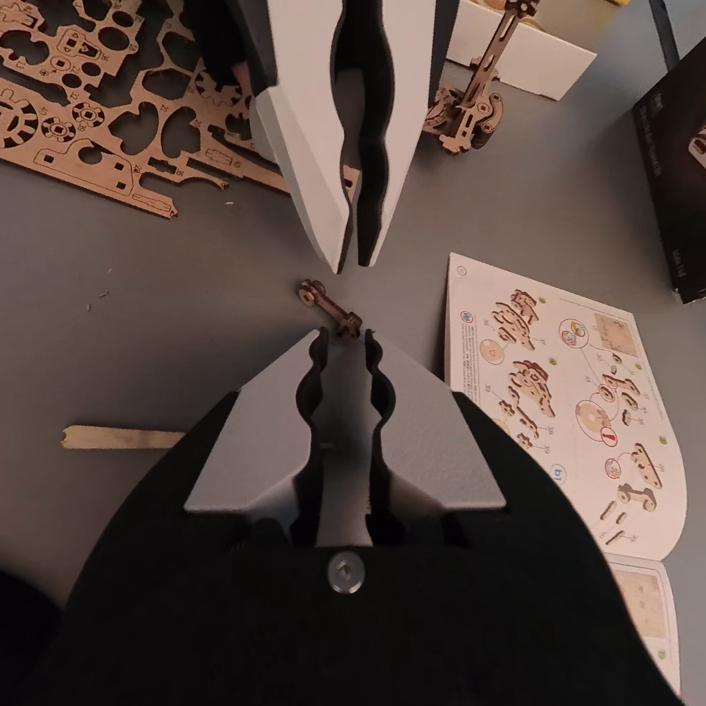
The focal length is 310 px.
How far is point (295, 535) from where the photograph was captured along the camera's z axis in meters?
0.129

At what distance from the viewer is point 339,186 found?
4.49 inches

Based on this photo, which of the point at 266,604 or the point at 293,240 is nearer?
the point at 266,604

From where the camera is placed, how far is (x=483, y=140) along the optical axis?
19.3 cm

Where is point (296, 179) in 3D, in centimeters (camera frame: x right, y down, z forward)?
(-2.0, -6.2, 11.1)

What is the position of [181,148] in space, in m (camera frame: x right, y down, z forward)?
(-0.091, -0.108, 0.163)

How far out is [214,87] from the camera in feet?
0.555

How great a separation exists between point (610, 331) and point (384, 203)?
7.02 inches

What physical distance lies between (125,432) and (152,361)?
0.101ft

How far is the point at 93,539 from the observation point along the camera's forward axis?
113 millimetres

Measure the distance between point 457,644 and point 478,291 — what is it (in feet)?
0.571

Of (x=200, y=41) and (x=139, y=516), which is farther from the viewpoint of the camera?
(x=200, y=41)

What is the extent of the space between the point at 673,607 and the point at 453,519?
0.201 metres

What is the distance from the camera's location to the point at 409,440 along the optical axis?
78 mm

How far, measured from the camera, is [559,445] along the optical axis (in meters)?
0.156

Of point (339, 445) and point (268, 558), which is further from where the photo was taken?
point (339, 445)

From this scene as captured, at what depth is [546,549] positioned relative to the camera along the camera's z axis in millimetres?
56

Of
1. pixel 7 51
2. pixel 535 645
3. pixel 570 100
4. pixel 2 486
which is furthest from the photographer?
pixel 570 100

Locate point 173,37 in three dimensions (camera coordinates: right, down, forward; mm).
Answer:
(-100, -175, 173)

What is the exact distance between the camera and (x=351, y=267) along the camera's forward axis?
0.172m

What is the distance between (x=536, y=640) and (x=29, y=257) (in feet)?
0.672

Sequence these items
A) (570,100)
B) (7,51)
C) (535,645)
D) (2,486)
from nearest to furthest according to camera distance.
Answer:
(535,645) < (2,486) < (7,51) < (570,100)
